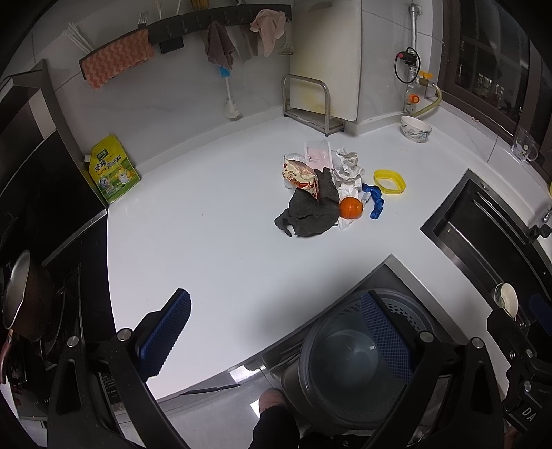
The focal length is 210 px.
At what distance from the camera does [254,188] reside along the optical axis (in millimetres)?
448

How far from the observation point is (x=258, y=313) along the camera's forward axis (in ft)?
0.934

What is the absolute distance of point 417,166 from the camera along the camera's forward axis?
46.9 cm

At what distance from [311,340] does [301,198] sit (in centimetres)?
23.8

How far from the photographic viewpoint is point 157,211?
1.421 feet

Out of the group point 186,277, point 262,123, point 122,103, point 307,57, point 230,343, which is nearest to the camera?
point 230,343

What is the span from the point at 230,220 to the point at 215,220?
0.101ft

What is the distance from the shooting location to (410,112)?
1.876 feet

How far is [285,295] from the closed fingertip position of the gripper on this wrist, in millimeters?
178

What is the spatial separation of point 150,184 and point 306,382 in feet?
1.943

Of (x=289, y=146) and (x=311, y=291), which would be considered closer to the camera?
(x=311, y=291)

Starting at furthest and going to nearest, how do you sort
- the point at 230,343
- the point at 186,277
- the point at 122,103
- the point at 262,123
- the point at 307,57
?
the point at 262,123, the point at 307,57, the point at 122,103, the point at 186,277, the point at 230,343

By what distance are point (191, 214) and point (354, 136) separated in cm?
51.3

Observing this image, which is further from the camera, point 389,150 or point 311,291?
point 389,150

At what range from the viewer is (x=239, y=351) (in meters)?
0.252

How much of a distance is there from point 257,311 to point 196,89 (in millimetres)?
589

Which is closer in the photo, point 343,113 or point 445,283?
point 445,283

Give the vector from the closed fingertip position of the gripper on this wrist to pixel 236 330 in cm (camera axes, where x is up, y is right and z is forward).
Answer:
(-10.3, -5.5, 14.0)

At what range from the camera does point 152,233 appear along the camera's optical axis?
1.291ft

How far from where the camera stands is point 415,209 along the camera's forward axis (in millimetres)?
375

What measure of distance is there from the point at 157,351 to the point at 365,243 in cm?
34.1

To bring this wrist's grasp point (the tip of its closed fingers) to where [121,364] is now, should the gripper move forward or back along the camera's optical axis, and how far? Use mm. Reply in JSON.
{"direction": "back", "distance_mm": 85}

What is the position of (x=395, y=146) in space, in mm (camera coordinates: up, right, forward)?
(256, 363, 529)

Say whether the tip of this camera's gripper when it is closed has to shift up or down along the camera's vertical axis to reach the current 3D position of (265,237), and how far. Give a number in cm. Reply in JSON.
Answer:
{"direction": "up", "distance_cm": 2.5}

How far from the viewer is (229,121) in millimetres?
606

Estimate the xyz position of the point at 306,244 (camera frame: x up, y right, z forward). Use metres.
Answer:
(-0.021, 0.051, 0.350)

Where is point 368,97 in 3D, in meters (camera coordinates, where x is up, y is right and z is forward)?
(0.404, 0.279, 0.499)
